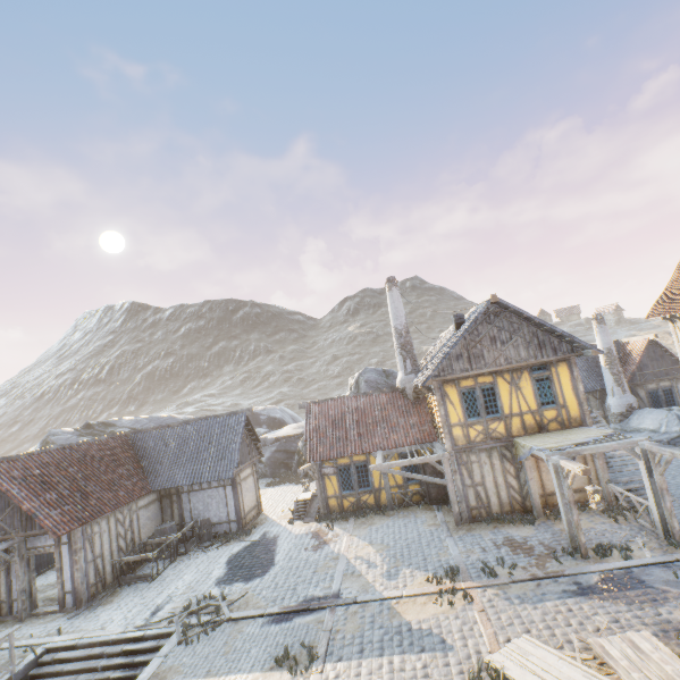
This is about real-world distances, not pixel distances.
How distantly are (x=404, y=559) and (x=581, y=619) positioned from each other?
5.69 m

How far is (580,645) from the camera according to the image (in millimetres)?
7826

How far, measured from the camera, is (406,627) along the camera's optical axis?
30.9 feet

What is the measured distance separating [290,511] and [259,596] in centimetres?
845

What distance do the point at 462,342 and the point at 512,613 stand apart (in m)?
9.22

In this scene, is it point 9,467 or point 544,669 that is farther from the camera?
point 9,467

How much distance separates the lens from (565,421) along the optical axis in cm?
1474

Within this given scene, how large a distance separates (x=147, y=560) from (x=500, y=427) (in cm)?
1679

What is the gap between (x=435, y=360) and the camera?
16533 mm

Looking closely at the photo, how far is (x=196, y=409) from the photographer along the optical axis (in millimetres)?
66413

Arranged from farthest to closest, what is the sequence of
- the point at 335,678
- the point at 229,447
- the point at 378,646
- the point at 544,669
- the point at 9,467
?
the point at 229,447 → the point at 9,467 → the point at 378,646 → the point at 335,678 → the point at 544,669

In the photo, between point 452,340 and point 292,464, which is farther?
point 292,464

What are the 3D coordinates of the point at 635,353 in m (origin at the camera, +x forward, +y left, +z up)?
(24.60, -20.24, -1.01)

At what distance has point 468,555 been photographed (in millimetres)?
12348

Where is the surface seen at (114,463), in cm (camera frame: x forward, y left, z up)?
(1853, 1139, -630)

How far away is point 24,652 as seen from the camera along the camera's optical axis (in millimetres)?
11595

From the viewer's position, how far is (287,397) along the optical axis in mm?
69299

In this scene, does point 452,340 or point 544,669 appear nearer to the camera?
point 544,669

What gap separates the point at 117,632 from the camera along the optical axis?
11.6 meters

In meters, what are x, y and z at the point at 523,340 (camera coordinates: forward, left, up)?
(15.01, -7.67, -0.04)

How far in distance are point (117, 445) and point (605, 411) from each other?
30.9 meters

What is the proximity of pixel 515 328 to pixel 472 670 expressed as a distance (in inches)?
453

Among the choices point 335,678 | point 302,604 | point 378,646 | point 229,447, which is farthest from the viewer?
point 229,447
